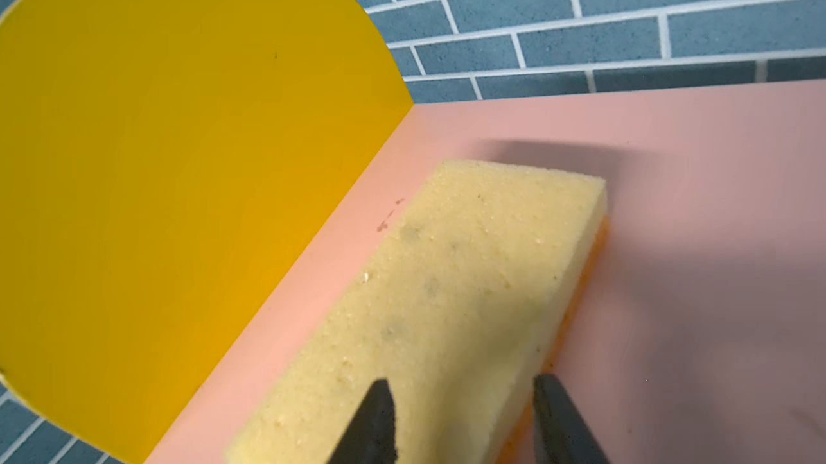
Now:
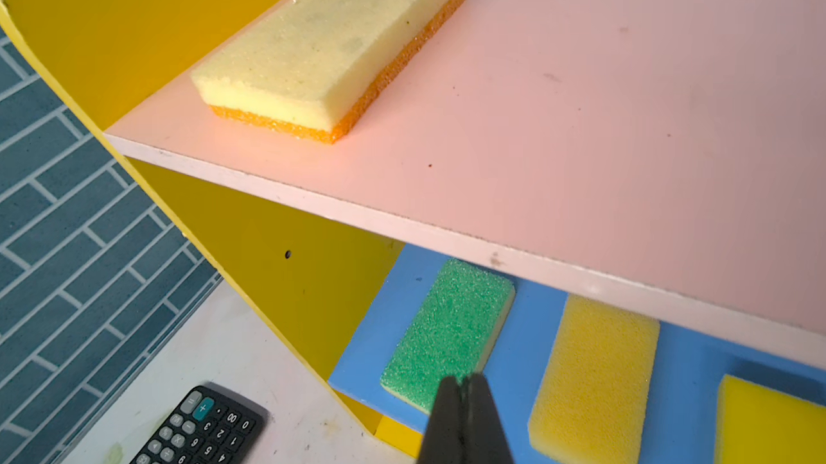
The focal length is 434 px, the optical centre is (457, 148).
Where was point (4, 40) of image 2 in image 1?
hidden
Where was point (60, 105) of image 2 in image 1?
hidden
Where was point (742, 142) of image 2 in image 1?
out of view
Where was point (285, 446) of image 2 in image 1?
out of view
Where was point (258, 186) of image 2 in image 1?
out of view
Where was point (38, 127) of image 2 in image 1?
hidden
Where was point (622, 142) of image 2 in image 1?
out of view
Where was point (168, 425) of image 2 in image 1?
out of view
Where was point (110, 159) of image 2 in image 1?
hidden
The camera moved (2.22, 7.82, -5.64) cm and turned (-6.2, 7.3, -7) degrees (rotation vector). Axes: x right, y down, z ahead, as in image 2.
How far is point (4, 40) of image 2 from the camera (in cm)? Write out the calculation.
Match in image 1: hidden, so can't triangulate
Estimated depth ~ 45.1 cm
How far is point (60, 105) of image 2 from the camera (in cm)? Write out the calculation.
Match in image 1: hidden, so can't triangulate
Estimated depth ~ 50.0 cm
